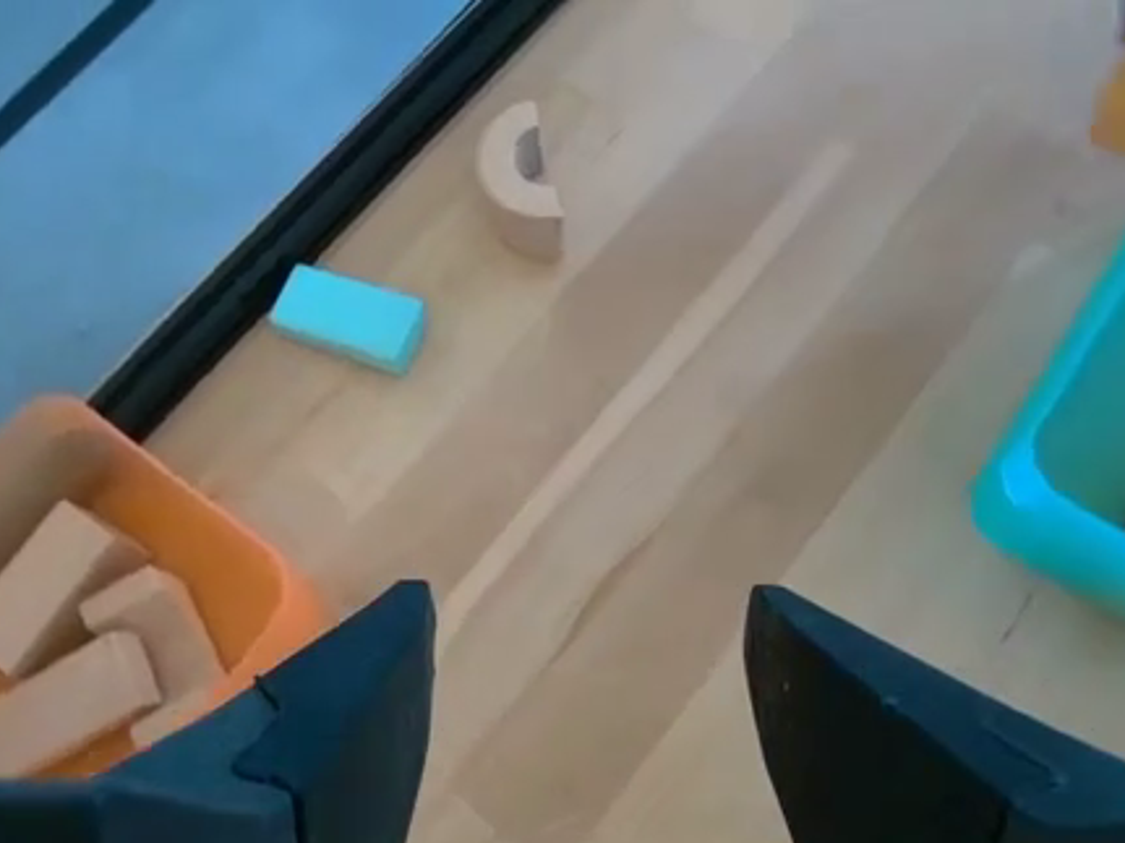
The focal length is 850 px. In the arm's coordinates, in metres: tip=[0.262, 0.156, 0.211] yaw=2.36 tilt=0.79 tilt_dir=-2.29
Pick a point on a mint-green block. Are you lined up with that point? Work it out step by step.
Mint-green block: at (348, 317)
Where the gripper would land if lowered vertically: (581, 786)
Error right in the image: about -0.092 m
Error up in the image: about 0.183 m
Image right, in the arm's axes = (cos(yaw), sin(yaw)) = (cos(2.36), sin(2.36)) = (-0.710, 0.704)
Image up, in the arm's axes = (-sin(yaw), cos(yaw)) = (-0.704, -0.710)
Move = error right * image right + error up * image up = -0.092 * (-0.710, 0.704) + 0.183 * (-0.704, -0.710) = (-0.064, -0.195) m
New position = tip + move = (0.262, 0.156) + (-0.064, -0.195) = (0.198, -0.039) m
Length of the move = sqrt((-0.064)^2 + (-0.195)^2) = 0.205 m
Lined up (within 0.02 m)? 0.205 >= 0.02, so no
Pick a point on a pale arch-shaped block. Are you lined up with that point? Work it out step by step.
Pale arch-shaped block: at (520, 181)
Where the gripper would land if lowered vertically: (581, 786)
Error right in the image: about -0.017 m
Error up in the image: about 0.235 m
Image right, in the arm's axes = (cos(yaw), sin(yaw)) = (cos(2.36), sin(2.36)) = (-0.710, 0.704)
Image up, in the arm's axes = (-sin(yaw), cos(yaw)) = (-0.704, -0.710)
Move = error right * image right + error up * image up = -0.017 * (-0.710, 0.704) + 0.235 * (-0.704, -0.710) = (-0.153, -0.179) m
New position = tip + move = (0.262, 0.156) + (-0.153, -0.179) = (0.109, -0.023) m
Length of the move = sqrt((-0.153)^2 + (-0.179)^2) = 0.235 m
Lined up (within 0.02 m)? 0.235 >= 0.02, so no
